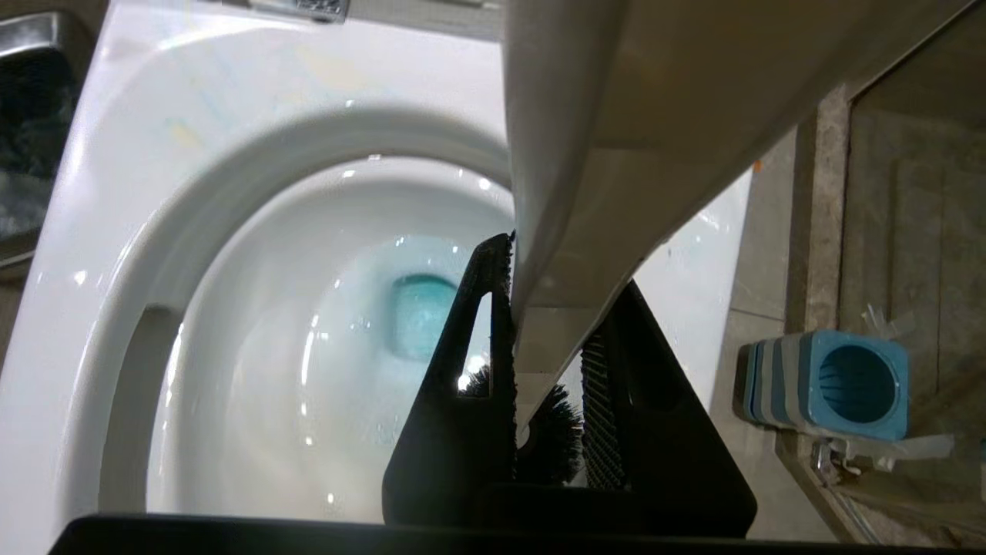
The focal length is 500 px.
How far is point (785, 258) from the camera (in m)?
0.695
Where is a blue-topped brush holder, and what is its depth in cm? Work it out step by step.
Location: (819, 378)
Endpoints: (818, 434), (827, 330)
Size in the image = √((827 − 818)² + (434 − 330)²) = 104 px
True size ≈ 10.7 cm
Distance from the camera = focal length × true size / size in the image = 500 × 10.7 / 104 = 51.4 cm
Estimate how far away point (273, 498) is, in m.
0.353
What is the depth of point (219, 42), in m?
0.294
